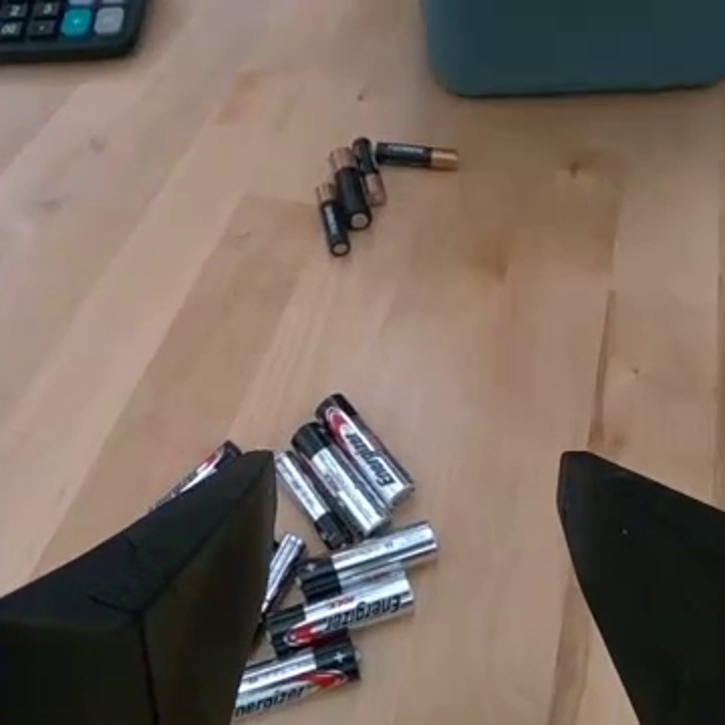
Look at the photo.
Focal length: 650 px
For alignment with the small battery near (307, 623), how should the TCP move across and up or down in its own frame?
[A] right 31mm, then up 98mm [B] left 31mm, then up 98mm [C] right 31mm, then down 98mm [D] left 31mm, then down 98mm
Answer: D
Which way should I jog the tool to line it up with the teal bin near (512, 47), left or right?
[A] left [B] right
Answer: B
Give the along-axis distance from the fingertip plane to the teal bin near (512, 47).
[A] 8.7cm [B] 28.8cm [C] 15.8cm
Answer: B
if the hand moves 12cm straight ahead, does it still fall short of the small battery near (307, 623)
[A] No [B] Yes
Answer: A
